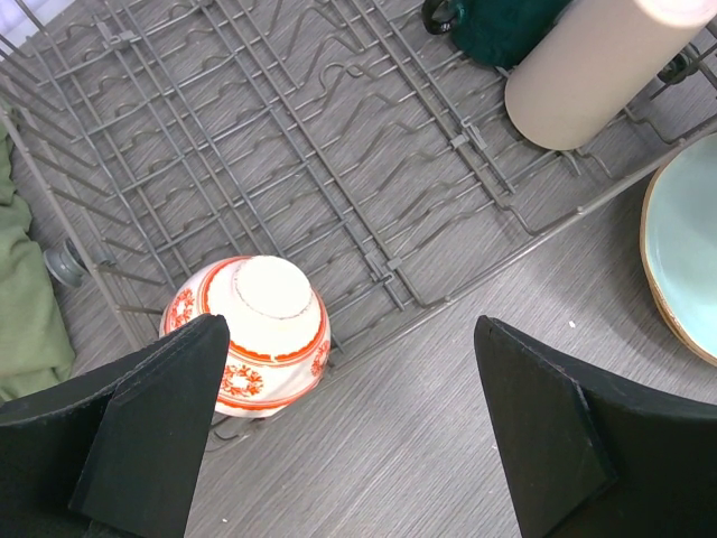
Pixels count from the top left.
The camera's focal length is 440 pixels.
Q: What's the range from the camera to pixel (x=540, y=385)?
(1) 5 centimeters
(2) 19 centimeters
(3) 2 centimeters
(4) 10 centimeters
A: (4) 10 centimeters
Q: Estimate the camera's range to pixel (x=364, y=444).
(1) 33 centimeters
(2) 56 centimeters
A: (1) 33 centimeters
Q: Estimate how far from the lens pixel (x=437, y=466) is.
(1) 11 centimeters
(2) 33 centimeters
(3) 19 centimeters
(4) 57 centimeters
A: (2) 33 centimeters
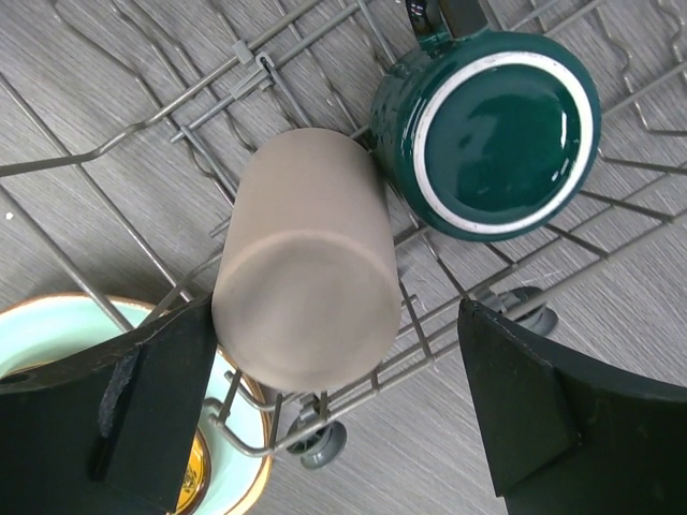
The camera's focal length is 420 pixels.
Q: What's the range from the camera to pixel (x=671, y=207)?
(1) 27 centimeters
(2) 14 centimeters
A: (1) 27 centimeters
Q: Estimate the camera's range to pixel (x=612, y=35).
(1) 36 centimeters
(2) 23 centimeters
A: (2) 23 centimeters
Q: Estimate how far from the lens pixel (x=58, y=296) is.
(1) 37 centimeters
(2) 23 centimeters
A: (2) 23 centimeters
